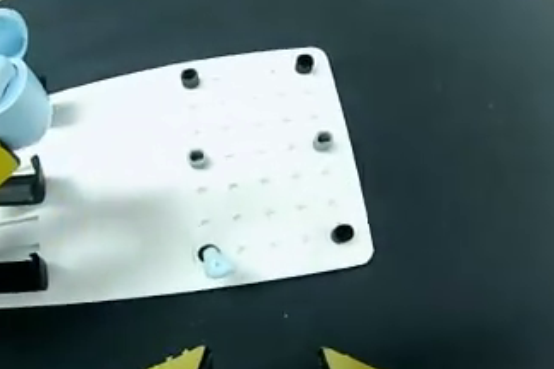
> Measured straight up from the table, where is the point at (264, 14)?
0.0 centimetres.
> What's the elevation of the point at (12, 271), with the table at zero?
2.9 centimetres.
